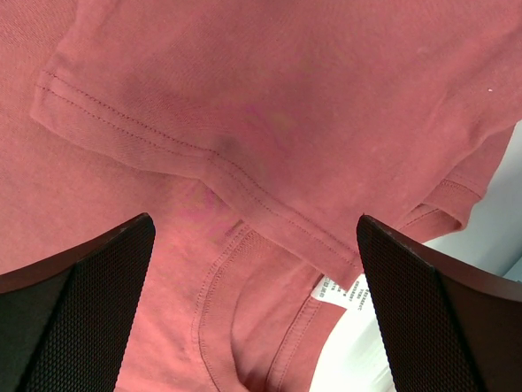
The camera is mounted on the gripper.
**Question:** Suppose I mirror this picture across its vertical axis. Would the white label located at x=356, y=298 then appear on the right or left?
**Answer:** Left

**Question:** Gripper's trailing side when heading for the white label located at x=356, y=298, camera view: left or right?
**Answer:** Left

